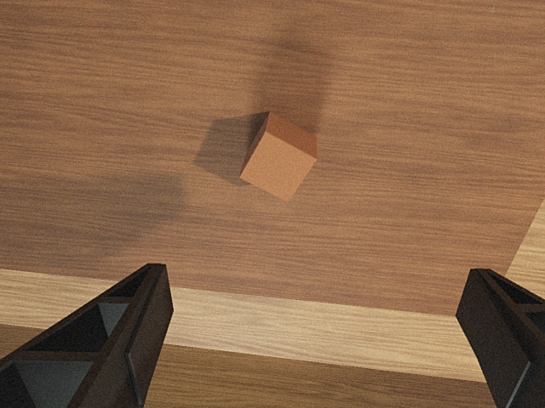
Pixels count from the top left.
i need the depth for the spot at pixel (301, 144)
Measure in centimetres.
~17.6 centimetres
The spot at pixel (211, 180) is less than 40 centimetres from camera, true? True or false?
true
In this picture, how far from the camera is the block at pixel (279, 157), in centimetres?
~17.2 centimetres
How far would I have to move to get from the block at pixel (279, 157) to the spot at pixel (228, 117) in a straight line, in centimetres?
~3.8 centimetres
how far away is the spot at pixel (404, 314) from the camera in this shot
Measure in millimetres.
~255 millimetres
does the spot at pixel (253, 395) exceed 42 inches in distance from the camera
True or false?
true
